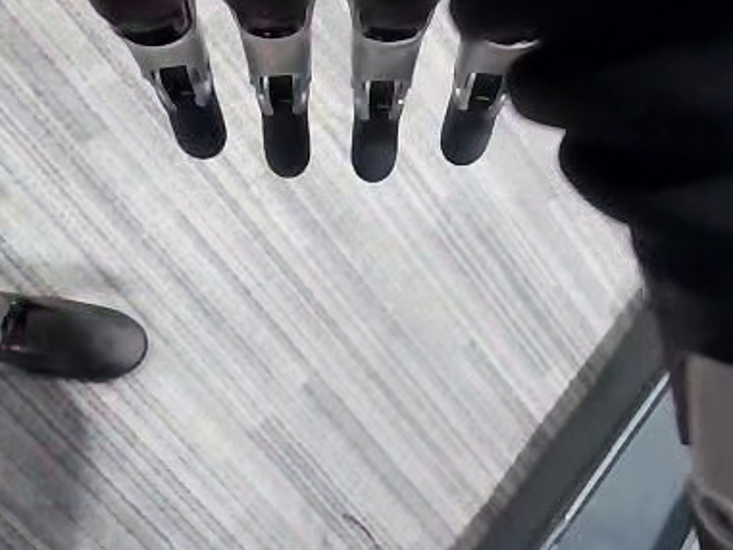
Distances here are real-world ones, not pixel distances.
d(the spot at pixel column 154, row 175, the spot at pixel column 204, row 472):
28 cm
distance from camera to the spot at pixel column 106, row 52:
55 cm
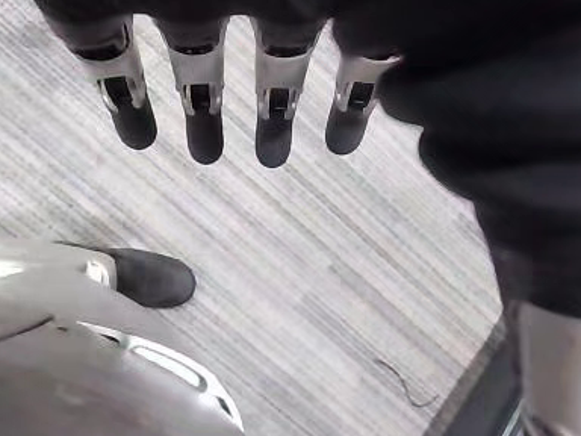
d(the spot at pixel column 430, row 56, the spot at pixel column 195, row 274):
52 cm
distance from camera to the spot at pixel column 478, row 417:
60 cm
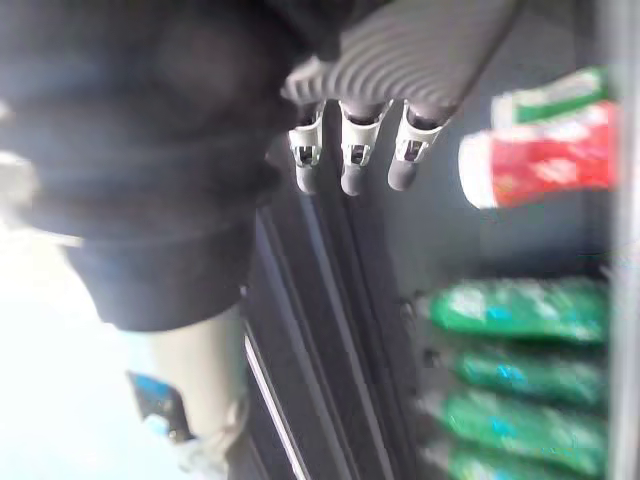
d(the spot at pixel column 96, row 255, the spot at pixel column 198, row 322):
3 cm
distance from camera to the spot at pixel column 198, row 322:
8 cm
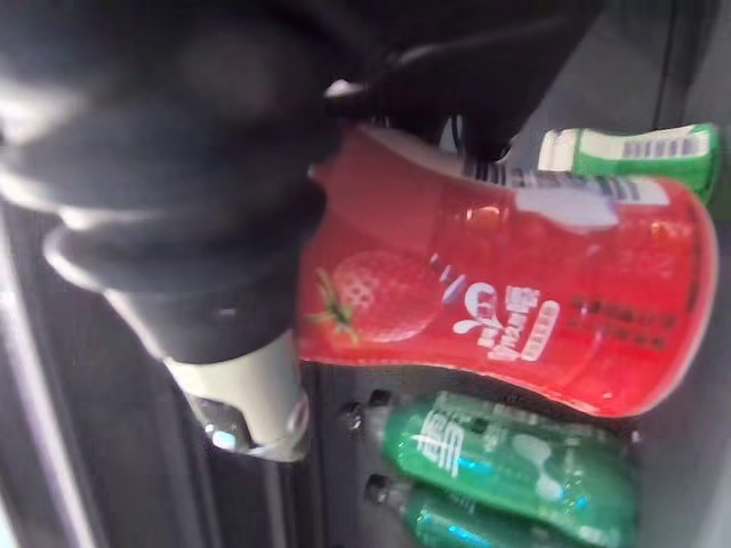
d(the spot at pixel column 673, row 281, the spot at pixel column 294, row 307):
8 cm
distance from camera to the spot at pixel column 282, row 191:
5 cm
